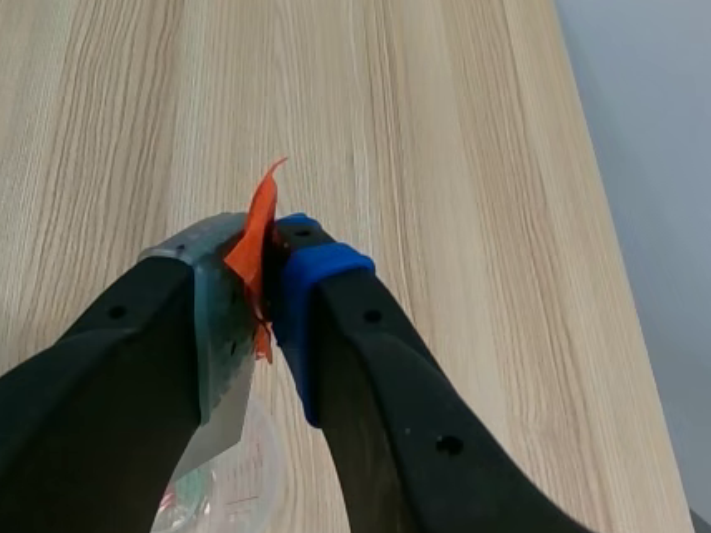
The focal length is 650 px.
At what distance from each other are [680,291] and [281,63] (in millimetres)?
705

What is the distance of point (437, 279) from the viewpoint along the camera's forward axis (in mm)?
500

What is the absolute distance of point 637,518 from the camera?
0.489 meters

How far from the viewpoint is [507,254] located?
0.538 metres

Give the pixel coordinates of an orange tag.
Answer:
(256, 238)

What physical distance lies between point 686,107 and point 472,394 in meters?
0.496

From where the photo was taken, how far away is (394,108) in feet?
1.808

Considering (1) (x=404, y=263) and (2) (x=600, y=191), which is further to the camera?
(2) (x=600, y=191)

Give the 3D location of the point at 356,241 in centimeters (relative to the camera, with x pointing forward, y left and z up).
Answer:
(48.5, 0.0, 1.9)

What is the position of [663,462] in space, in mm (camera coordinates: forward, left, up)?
(519, -238, -151)

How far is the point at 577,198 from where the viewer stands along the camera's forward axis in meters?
0.595

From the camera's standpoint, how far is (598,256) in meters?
0.577

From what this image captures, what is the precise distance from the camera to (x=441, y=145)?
55.5 cm

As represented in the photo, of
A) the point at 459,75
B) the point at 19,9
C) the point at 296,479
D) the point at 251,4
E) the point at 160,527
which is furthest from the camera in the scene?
the point at 459,75

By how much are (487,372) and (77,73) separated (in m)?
0.366

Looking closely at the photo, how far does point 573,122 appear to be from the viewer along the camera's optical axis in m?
0.636

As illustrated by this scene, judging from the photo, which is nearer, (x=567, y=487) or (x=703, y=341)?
(x=567, y=487)

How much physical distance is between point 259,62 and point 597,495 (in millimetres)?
415
